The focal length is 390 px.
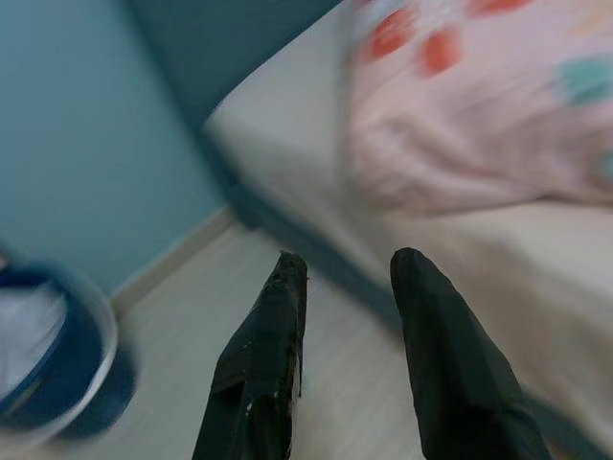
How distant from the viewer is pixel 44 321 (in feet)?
2.573

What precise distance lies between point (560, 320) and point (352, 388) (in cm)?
49.3

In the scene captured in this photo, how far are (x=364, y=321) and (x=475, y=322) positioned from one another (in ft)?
2.692

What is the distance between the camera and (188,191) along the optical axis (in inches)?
36.66

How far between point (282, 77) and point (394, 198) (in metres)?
0.484

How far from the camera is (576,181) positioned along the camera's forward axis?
0.388 metres

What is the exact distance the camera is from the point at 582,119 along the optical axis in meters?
0.351

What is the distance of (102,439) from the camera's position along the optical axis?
0.827 metres

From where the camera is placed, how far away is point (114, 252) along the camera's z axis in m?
0.883

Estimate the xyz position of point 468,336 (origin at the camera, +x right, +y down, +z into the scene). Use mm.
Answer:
(28, 19, 69)

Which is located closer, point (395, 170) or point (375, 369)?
point (395, 170)

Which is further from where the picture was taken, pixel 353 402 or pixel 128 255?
pixel 128 255

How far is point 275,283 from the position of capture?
0.088 metres

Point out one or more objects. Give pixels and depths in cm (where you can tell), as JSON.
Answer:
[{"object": "wooden floor", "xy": [182, 355], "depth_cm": 88.8}, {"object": "teal wall", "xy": [86, 145]}]

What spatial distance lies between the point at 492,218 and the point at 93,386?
755 millimetres

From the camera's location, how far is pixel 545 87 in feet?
1.163

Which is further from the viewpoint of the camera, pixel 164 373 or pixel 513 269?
pixel 164 373

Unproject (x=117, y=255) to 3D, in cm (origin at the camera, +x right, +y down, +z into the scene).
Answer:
(-44.7, 5.4, 89.3)
